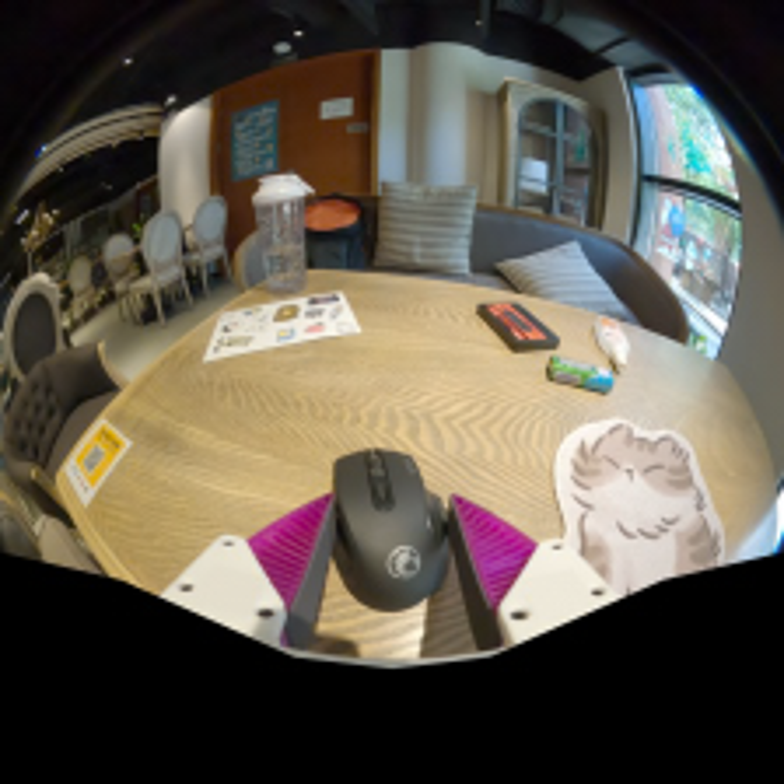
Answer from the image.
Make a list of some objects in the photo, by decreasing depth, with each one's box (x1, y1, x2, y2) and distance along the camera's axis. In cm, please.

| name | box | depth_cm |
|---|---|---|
| white chair | [186, 196, 231, 294] | 233.5 |
| white chair | [130, 210, 192, 326] | 179.0 |
| striped pillow | [374, 182, 476, 273] | 117.7 |
| white chair | [234, 231, 266, 290] | 108.6 |
| striped pillow | [497, 242, 637, 322] | 104.5 |
| white sticker sheet | [203, 290, 360, 364] | 44.3 |
| black and red box | [476, 301, 560, 354] | 40.7 |
| clear plastic bottle | [252, 175, 312, 294] | 39.8 |

